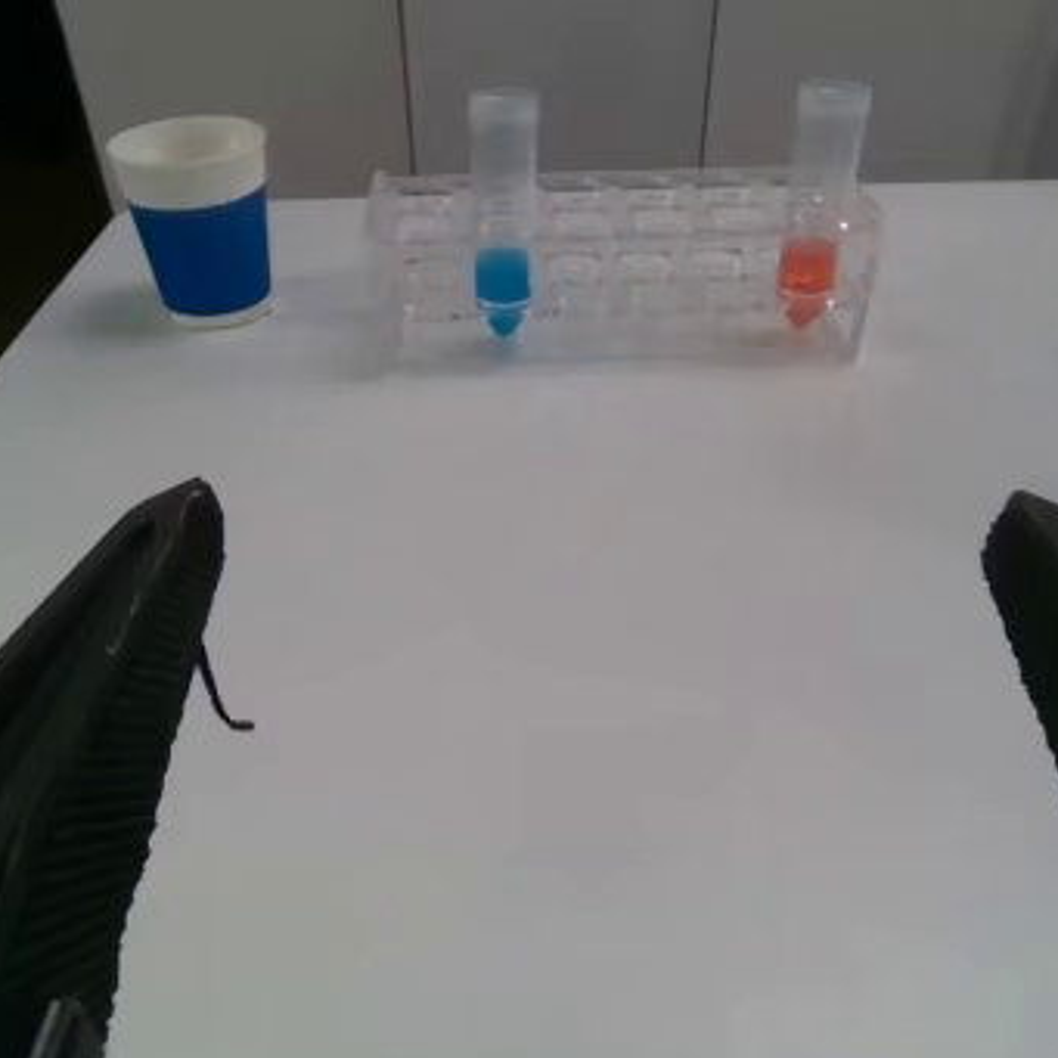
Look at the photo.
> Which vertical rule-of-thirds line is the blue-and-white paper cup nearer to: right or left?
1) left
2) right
1) left
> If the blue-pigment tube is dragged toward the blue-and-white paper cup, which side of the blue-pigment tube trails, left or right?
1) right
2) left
1) right
